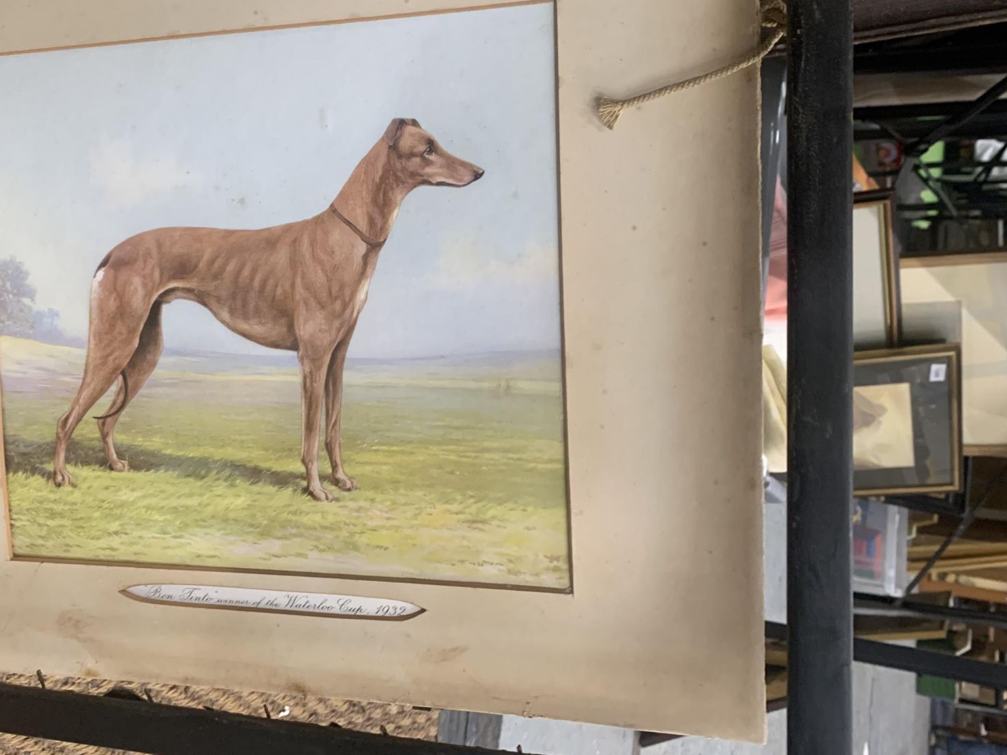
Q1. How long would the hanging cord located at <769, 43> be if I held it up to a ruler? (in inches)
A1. 3.4 inches

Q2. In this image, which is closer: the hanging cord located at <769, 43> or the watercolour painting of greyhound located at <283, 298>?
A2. The hanging cord

